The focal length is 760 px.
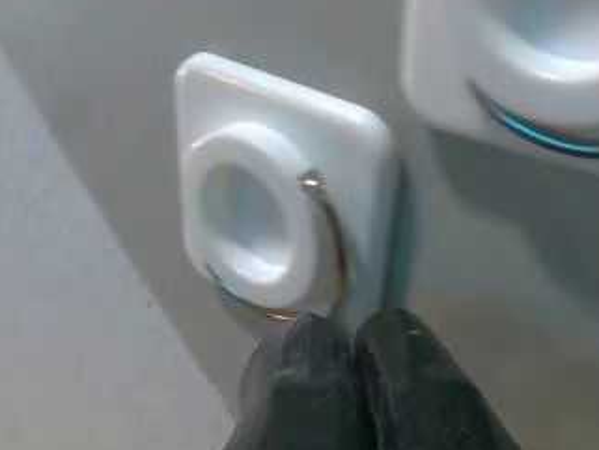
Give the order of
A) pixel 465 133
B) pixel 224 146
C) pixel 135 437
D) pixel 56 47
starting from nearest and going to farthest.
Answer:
1. pixel 465 133
2. pixel 224 146
3. pixel 56 47
4. pixel 135 437

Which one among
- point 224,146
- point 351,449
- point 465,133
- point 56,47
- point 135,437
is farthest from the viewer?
point 135,437

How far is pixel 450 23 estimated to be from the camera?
0.084 meters

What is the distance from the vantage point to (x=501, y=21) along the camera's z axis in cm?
8.1

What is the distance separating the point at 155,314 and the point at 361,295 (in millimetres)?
68

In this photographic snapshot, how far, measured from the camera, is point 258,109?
0.114 metres

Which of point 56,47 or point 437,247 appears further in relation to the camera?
point 56,47

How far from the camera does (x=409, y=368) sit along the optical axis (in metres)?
0.078

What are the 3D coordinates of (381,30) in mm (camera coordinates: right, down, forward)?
(10, -24, 98)

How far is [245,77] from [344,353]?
49 millimetres

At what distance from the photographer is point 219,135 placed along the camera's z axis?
0.117 meters

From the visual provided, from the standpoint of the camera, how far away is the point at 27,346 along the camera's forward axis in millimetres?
228

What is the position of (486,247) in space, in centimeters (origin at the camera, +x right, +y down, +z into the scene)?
(2.5, 0.3, 10.0)

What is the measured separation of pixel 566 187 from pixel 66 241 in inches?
5.21

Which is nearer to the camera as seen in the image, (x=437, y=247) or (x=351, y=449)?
(x=351, y=449)

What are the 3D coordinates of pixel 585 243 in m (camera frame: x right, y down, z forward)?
(0.033, 0.002, 0.087)

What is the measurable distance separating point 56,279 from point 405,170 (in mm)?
122

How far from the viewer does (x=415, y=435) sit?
0.067m

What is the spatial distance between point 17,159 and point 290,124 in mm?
103

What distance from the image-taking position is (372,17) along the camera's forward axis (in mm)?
98

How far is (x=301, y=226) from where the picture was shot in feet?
0.362

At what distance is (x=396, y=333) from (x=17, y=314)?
165mm

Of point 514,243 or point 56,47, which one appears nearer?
point 514,243
